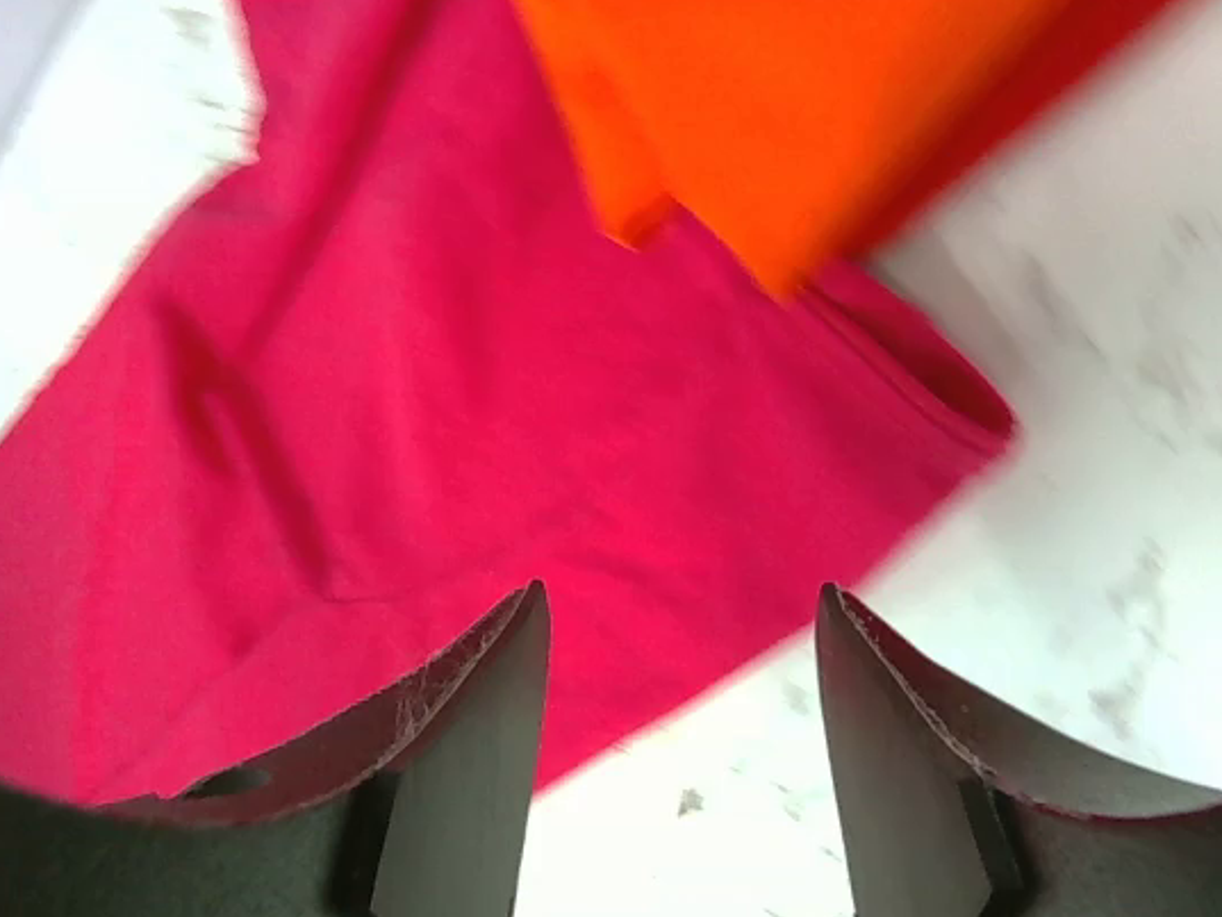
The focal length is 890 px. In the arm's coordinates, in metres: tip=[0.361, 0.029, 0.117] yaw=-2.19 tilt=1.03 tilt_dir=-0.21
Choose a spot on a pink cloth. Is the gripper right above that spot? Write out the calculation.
Pink cloth: at (381, 394)
Spot straight below the gripper: (886, 580)
Error right in the image: about -0.191 m
Error up in the image: about 0.063 m
Image right, in the arm's axes = (cos(yaw), sin(yaw)) = (cos(-2.19), sin(-2.19)) = (-0.580, -0.814)
Image up, in the arm's axes = (-sin(yaw), cos(yaw)) = (0.814, -0.580)
Move = error right * image right + error up * image up = -0.191 * (-0.580, -0.814) + 0.063 * (0.814, -0.580) = (0.162, 0.119) m
Goal = tip + move = (0.361, 0.029) + (0.162, 0.119) = (0.523, 0.148) m
Length of the move = sqrt(0.162^2 + 0.119^2) = 0.201 m
Lined up (within 0.02 m)? 0.201 >= 0.02, so no
